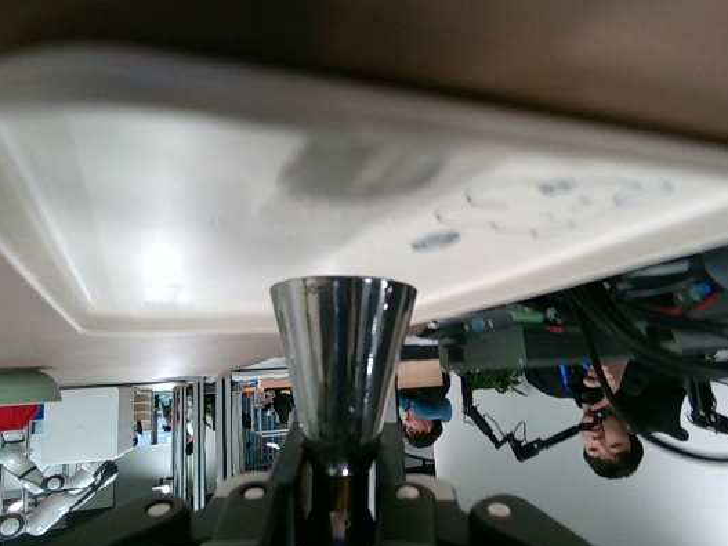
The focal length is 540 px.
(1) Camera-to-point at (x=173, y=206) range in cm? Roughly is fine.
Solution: Close to 15 cm.
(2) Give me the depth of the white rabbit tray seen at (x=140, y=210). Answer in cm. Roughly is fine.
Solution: I'd estimate 15 cm.
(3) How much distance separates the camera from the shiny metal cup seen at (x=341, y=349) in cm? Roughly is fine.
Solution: The depth is 13 cm.
